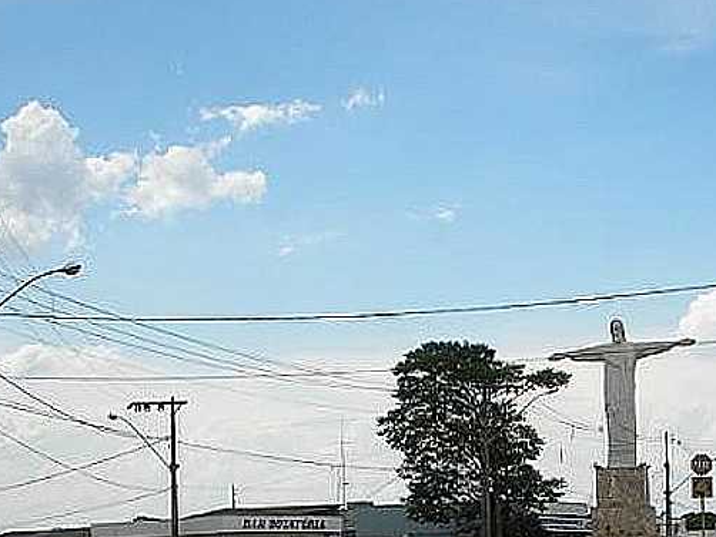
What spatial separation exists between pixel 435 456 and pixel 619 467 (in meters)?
9.39

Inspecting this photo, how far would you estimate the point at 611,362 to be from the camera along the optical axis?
42.3m

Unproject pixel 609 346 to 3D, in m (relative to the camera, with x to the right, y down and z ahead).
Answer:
(6.31, 1.97, 41.84)

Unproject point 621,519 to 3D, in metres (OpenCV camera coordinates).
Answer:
(6.55, 6.25, 41.40)

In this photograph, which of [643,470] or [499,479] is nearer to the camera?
[643,470]

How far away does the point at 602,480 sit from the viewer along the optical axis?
41.5 meters

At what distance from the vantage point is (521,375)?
48.0 metres

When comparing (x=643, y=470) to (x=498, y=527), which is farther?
(x=498, y=527)

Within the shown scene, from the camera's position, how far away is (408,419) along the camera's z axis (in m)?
48.8

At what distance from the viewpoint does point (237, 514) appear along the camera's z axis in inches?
2062

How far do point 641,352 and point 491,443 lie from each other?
362 inches

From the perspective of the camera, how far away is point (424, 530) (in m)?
53.5

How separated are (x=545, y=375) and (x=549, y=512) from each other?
6758 mm

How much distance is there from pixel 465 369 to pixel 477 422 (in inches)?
85.3

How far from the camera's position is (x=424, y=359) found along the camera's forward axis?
48.1 meters

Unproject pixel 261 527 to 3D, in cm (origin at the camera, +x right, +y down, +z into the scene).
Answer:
(-293, 791, 5037)

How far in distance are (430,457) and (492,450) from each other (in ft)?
6.18

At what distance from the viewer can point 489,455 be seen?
163ft

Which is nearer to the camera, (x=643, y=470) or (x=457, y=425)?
(x=643, y=470)

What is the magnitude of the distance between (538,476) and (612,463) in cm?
931

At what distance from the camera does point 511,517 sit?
51212 mm
